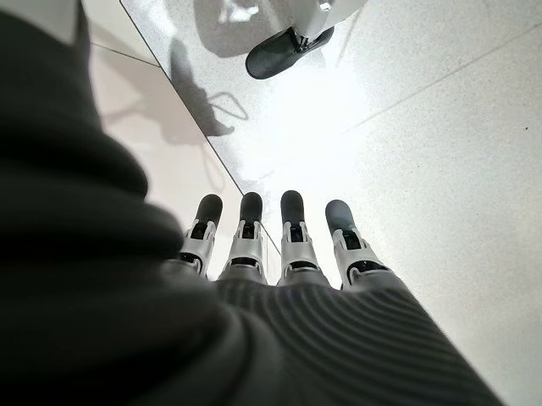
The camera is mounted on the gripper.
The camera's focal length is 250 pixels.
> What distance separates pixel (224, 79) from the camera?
21.2 inches
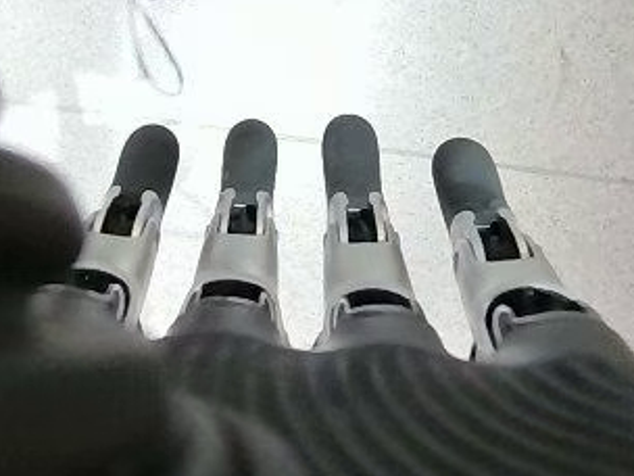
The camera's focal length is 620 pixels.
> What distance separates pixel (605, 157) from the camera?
22.3 inches
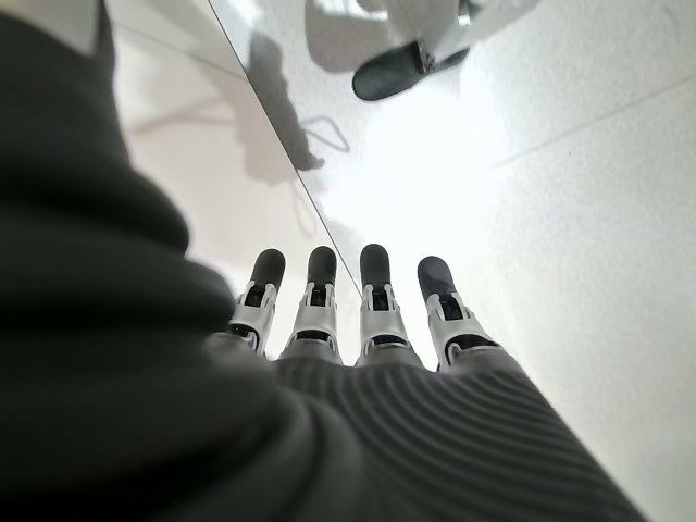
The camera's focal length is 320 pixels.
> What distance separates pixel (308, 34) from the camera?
20.6 inches
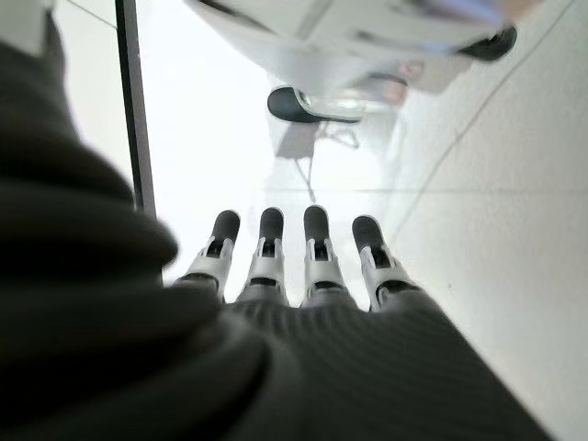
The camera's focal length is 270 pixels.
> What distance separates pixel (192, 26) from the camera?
20.7 inches
